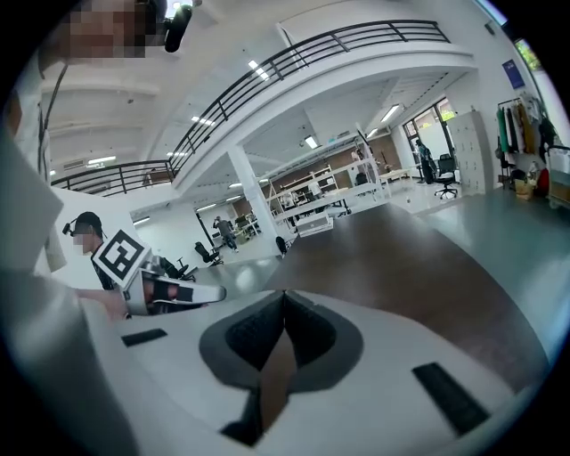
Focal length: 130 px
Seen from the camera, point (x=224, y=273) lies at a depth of 3.48 metres.
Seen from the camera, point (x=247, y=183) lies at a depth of 2.60 metres.
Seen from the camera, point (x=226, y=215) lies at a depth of 5.72 metres.
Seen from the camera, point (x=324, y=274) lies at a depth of 0.53 metres.
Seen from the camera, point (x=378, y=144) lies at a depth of 4.64 metres.
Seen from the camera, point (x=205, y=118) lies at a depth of 2.58 metres.
